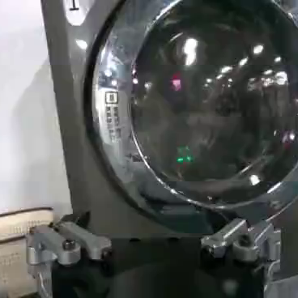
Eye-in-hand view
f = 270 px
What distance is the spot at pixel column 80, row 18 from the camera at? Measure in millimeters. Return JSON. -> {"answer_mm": 518}
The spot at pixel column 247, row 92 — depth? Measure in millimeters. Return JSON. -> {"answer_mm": 615}
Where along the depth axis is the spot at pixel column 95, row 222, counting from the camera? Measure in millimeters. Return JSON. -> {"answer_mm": 573}
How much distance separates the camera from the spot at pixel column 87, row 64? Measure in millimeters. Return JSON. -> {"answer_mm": 531}
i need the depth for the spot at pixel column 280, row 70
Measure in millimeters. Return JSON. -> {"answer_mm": 601}
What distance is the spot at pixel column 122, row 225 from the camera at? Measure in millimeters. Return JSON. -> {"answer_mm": 580}
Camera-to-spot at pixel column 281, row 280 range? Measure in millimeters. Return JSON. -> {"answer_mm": 655}
